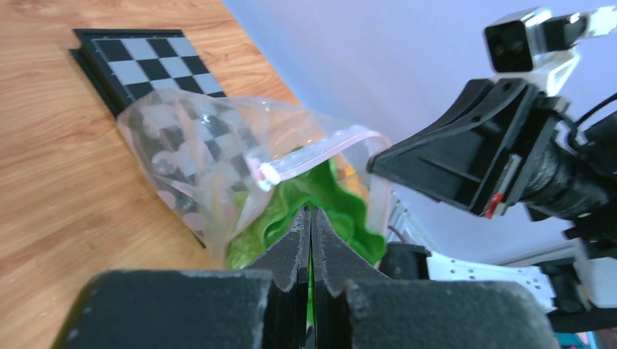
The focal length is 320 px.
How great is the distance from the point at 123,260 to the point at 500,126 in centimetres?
38.1

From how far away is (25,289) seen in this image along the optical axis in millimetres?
281

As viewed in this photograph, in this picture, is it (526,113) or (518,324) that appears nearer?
(518,324)

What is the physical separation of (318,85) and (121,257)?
54.0 cm

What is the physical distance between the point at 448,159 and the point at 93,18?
52.5 centimetres

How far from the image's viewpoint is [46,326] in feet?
0.912

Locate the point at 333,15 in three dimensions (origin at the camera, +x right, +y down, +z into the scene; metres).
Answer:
(0.040, -0.334, 0.646)

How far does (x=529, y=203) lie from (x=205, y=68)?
0.470 meters

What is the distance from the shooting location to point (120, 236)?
349mm

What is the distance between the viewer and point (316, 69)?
0.716 m

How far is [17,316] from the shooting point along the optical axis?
270 millimetres

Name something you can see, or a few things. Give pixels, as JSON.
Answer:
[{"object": "lettuce", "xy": [349, 211]}, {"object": "zipper", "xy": [320, 151]}, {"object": "bag", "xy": [189, 160]}]

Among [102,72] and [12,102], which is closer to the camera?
[12,102]

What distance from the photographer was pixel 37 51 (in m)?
0.381

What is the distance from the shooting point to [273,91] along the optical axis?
2.135 feet

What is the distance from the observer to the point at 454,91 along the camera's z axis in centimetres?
60.6

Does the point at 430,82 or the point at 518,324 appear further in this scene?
the point at 430,82

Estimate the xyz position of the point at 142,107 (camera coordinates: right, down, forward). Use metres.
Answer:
(-0.203, -0.082, 0.369)
